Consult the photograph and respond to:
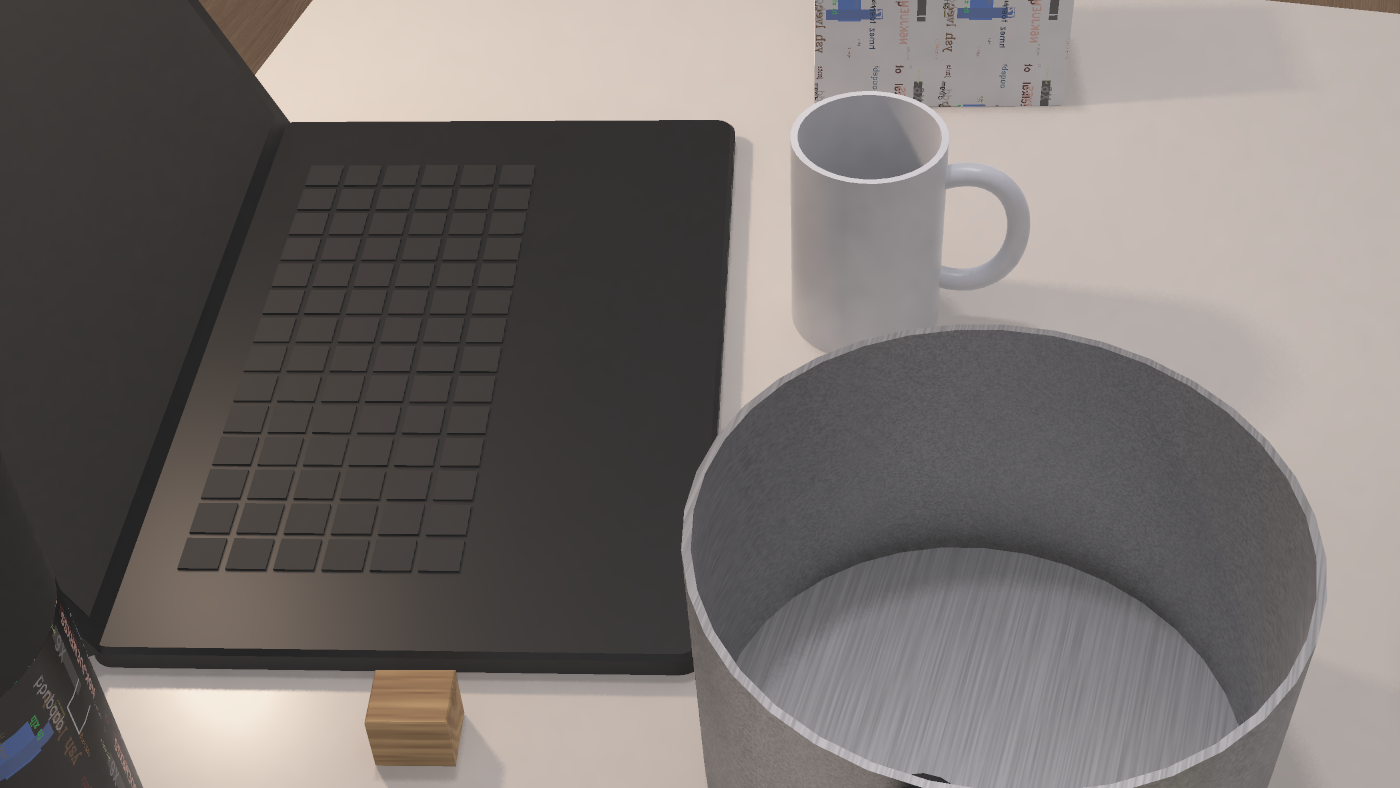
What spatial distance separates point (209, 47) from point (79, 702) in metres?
0.444

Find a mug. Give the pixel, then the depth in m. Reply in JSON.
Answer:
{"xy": [881, 224], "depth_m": 0.766}

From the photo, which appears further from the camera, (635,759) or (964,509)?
(964,509)

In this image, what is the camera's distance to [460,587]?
71.6 centimetres

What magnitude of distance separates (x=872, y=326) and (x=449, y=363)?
0.603 ft

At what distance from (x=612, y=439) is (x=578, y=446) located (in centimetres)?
1.4

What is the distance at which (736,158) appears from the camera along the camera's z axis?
36.64 inches

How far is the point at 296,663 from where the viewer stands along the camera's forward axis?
0.700 m

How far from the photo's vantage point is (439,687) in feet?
2.177

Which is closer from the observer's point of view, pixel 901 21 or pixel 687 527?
pixel 687 527

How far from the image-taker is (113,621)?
710 mm

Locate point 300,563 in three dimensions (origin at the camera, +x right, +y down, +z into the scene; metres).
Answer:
(-0.156, 0.066, 0.727)

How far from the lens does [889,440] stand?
0.688m

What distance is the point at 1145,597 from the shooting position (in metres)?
0.704

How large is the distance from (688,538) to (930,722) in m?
0.138

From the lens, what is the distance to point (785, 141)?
0.940 meters

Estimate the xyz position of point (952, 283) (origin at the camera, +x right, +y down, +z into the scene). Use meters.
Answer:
(0.111, -0.048, 0.817)
